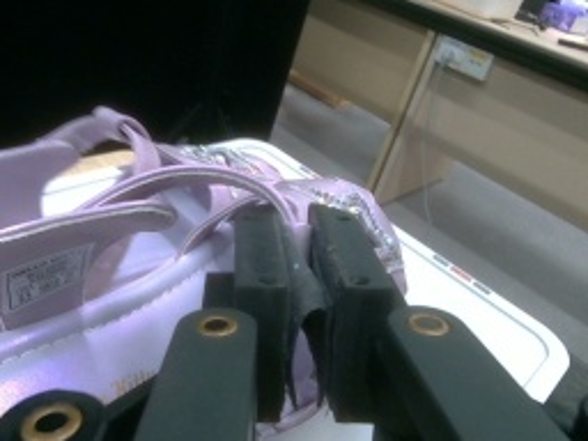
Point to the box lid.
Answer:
[494, 338]

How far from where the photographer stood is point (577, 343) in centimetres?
168.6

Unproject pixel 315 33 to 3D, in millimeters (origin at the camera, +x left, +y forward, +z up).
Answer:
(-78, 1865, 699)

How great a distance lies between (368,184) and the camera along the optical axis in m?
1.97

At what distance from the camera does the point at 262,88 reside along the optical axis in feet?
4.50

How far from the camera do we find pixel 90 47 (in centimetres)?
98.1

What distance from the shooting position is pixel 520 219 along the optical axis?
226.8cm

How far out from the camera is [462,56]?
1.55 metres

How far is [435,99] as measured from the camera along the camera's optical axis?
66.08 inches

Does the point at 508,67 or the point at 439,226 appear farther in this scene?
the point at 439,226

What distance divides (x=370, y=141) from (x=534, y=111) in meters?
1.07

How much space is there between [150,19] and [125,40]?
0.08 m

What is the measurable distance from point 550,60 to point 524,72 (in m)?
0.44

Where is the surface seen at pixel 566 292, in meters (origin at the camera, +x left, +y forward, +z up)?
(-0.971, 1.895, -0.259)

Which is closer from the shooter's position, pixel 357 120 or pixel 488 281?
pixel 488 281

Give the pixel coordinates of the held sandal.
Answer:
[44,292]

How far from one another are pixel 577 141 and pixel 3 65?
143.4cm

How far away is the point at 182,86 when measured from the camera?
1246mm

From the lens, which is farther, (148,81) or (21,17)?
(148,81)
